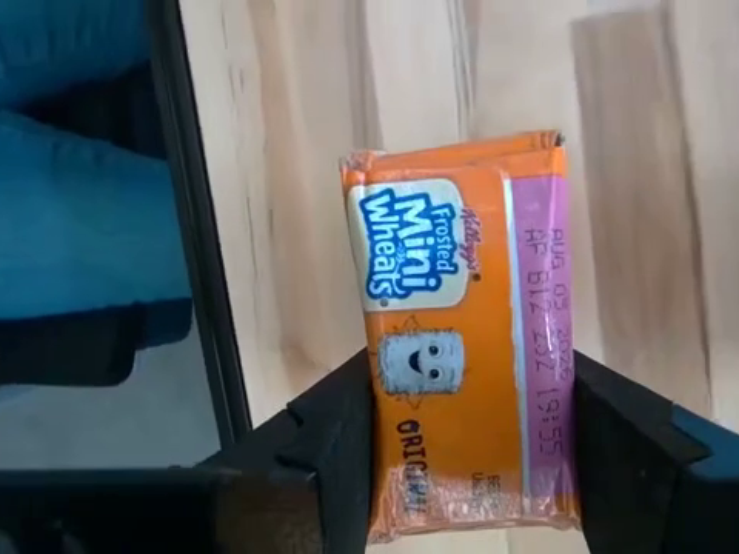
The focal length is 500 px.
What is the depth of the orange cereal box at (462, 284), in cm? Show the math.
True size ≈ 6.5 cm
Edges: (452, 146), (481, 526)
Size in pixels = √((481 − 452)² + (526 − 146)²) = 381 px
Depth = focal length × true size ÷ size in pixels = 500 × 6.5 ÷ 381 = 8.5 cm
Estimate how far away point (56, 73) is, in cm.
55.1
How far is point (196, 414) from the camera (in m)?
1.252
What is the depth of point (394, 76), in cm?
23.0
